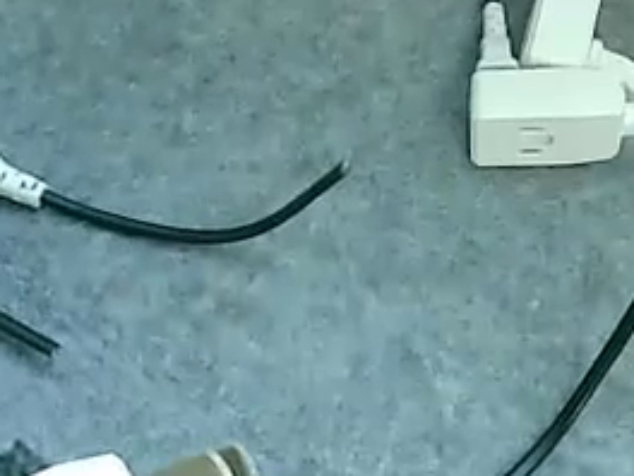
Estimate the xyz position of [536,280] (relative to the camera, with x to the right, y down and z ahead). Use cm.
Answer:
(7.2, 1.4, 35.6)

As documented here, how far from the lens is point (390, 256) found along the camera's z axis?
36.2 cm

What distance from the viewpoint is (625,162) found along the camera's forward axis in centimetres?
37.3

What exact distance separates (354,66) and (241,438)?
0.466ft

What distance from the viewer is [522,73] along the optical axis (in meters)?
0.351

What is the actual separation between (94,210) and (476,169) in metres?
0.131

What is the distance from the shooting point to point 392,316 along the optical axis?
35.2 cm

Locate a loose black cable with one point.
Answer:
(560, 421)

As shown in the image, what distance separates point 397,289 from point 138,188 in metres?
0.097

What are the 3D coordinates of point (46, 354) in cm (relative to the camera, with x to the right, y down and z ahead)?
(-8.6, 3.7, 34.4)

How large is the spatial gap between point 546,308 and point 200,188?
12.4 cm

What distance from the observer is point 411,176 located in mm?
374

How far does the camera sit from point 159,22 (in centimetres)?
40.5

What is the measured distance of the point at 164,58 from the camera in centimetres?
39.9

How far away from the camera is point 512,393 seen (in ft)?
1.116
